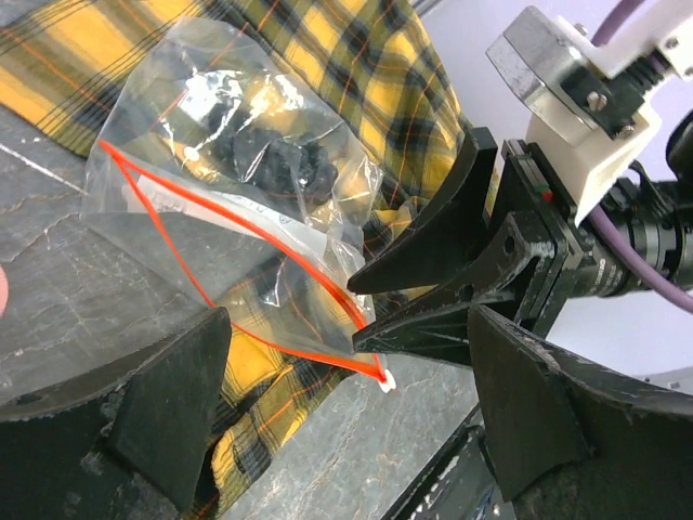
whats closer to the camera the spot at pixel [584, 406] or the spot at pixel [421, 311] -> spot at pixel [584, 406]
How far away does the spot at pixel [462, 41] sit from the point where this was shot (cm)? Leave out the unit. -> 85.1
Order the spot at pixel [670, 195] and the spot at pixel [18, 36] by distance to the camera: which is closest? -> spot at pixel [670, 195]
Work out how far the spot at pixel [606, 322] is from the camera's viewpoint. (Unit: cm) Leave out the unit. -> 76.9
